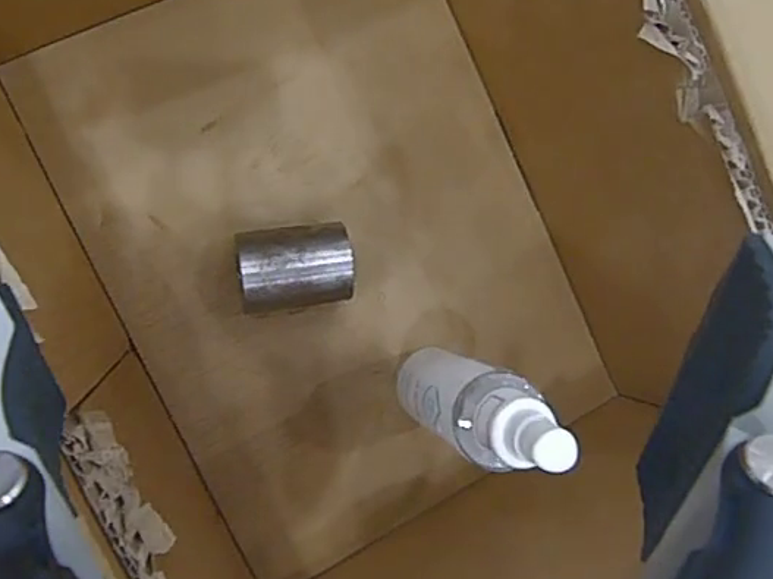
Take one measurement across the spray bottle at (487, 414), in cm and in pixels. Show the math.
True span: about 3.6 cm
Edges: (460, 452), (517, 375)
Apparent span = sqrt((517 - 460)^2 + (452 - 375)^2) = 96 px
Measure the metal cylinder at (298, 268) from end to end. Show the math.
True span: about 5.2 cm
Edges: (238, 275), (356, 262)
Apparent span = sqrt((356 - 238)^2 + (275 - 262)^2) = 119 px
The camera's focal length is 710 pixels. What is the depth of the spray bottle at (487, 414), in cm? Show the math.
Distance from the camera = focal length * true span / apparent span = 710 * 3.6 / 96 = 26.6 cm
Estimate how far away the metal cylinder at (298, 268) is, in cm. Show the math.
Distance from the camera = focal length * true span / apparent span = 710 * 5.2 / 119 = 31.0 cm
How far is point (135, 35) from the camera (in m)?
0.334
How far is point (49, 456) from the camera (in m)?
0.097
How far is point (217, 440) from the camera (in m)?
0.340
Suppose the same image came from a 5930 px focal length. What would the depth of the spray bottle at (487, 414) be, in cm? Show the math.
Distance from the camera = focal length * true span / apparent span = 5930 * 3.6 / 96 = 222.4 cm
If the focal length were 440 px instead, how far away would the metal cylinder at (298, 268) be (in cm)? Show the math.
Distance from the camera = focal length * true span / apparent span = 440 * 5.2 / 119 = 19.2 cm
